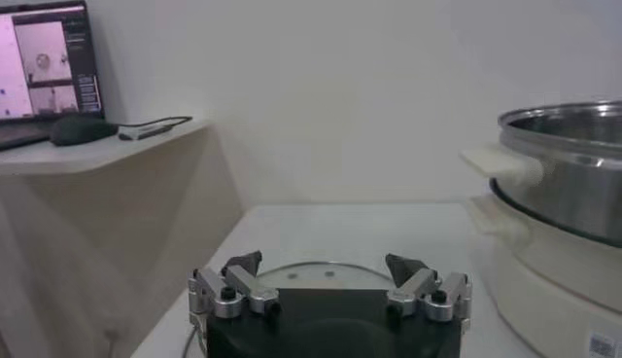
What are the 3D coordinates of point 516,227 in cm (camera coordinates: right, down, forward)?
(19.2, 4.4, 29.8)

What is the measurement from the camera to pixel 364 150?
684 millimetres

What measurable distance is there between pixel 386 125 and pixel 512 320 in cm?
42.0

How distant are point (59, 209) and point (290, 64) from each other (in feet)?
2.445

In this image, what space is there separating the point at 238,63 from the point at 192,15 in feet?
0.438

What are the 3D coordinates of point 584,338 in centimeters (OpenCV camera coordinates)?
(23.0, 13.3, 26.8)

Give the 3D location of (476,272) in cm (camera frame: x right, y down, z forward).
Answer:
(23.5, 13.2, 45.4)

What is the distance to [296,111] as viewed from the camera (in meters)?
0.681

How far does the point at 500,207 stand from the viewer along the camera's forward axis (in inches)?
12.88

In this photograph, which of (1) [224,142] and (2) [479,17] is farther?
(1) [224,142]

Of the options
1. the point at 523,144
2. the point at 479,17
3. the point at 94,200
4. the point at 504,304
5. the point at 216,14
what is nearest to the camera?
the point at 523,144

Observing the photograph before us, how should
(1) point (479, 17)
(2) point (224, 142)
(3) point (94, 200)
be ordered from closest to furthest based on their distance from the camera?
(1) point (479, 17) < (2) point (224, 142) < (3) point (94, 200)

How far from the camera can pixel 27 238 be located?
0.912m

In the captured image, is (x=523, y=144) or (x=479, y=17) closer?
(x=523, y=144)

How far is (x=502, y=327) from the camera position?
14.19 inches

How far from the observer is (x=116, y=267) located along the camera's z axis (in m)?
0.893

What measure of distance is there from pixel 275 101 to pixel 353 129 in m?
0.176

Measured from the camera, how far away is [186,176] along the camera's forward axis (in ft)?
2.514

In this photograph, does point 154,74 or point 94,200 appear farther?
point 94,200

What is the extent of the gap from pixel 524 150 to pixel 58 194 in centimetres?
103.5

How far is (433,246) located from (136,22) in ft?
2.437

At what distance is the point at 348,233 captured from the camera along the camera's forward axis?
0.590 metres

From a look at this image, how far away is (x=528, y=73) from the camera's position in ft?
1.962
